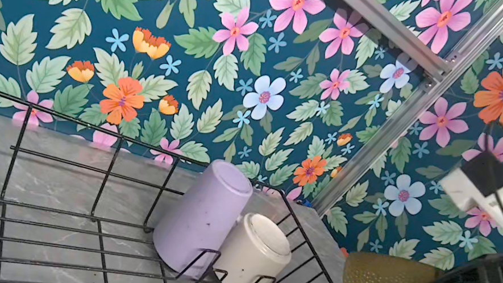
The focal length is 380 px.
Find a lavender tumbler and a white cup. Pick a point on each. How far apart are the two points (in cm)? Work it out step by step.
Lavender tumbler: pixel (194, 226), depth ≈ 46.5 cm
White cup: pixel (254, 252), depth ≈ 48.8 cm
Offset in the image plane ≈ 8.4 cm
Depth offset = 48.8 - 46.5 = 2.3 cm
Total distance = √(offset in the image plane² + depth offset²) = √(8.4² + 2.3²) = 8.7 cm
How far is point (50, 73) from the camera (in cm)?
56.6
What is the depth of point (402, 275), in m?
0.345
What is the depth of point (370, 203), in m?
0.909
